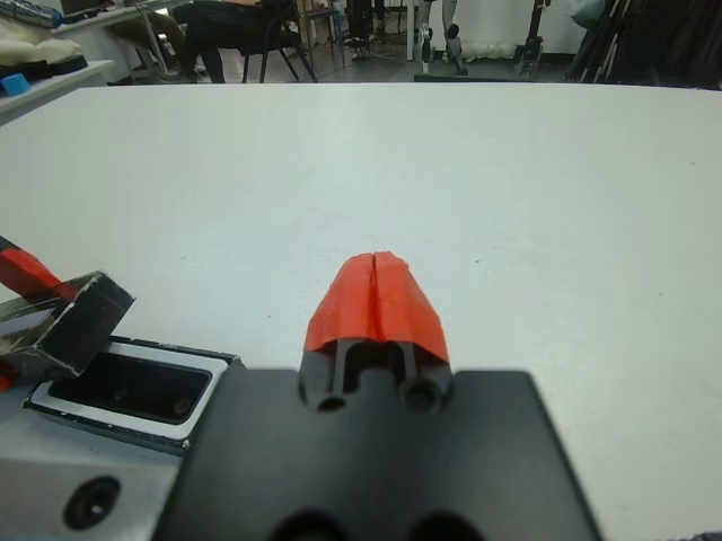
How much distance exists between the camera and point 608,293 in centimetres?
21.2

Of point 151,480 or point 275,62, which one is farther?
point 275,62

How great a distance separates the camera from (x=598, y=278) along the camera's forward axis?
0.728 feet

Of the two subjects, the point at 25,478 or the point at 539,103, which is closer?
the point at 25,478

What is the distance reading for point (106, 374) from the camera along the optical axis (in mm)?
176

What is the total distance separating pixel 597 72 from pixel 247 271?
294.1 centimetres

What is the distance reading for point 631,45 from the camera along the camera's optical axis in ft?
6.23

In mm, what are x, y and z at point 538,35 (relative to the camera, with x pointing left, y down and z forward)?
(-1296, -1990, 2579)

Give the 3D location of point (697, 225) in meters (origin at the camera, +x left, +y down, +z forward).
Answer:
(-0.247, -0.050, 0.250)

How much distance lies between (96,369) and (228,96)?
538mm

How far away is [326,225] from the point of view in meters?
0.29

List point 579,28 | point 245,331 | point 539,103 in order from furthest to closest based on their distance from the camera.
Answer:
1. point 579,28
2. point 539,103
3. point 245,331

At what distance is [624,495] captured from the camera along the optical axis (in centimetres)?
13.8

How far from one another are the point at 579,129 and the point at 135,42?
375.3cm

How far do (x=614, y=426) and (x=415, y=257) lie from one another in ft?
0.50

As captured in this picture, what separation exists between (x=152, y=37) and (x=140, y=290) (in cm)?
363.4

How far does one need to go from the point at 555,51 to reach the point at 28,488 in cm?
356.6

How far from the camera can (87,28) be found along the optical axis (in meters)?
1.93

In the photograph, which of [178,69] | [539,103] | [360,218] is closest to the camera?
[360,218]

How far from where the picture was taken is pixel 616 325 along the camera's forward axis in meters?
0.20

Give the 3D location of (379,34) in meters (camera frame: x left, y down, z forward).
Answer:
(-0.086, -2.790, 3.628)

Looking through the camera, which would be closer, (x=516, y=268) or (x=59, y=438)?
(x=59, y=438)

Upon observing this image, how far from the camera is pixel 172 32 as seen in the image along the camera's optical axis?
278.6 cm
